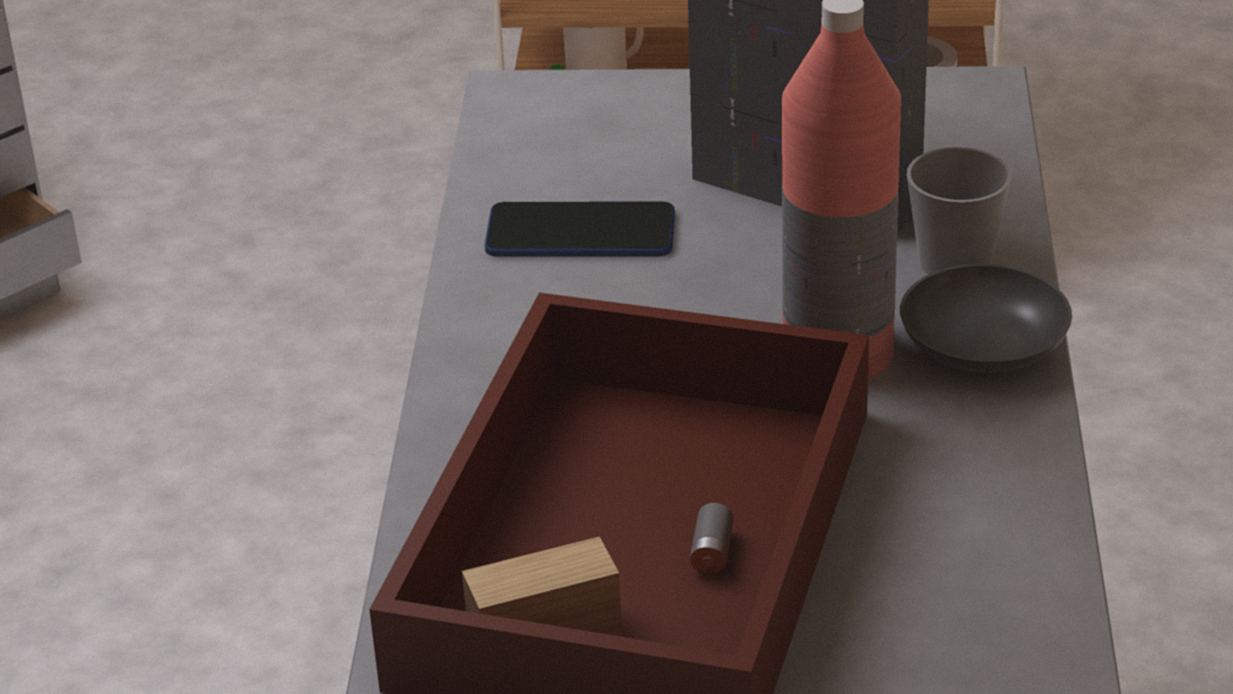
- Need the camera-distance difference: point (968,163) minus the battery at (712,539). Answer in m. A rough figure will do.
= 0.3
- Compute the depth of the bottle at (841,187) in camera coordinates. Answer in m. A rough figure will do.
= 1.9
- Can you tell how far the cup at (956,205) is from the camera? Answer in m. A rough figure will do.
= 2.1
